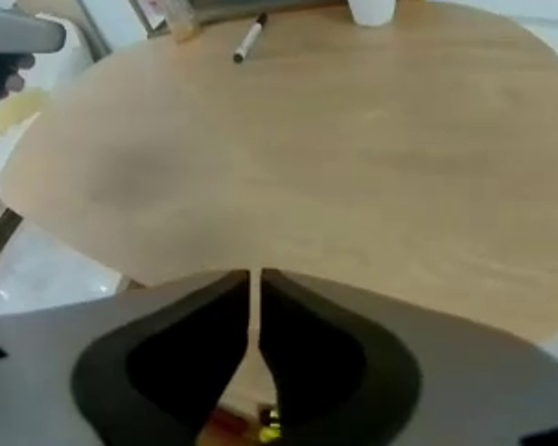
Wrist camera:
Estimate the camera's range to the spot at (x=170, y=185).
290 millimeters
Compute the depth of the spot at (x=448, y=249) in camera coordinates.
192 millimeters
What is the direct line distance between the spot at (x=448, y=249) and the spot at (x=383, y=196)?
64 millimeters
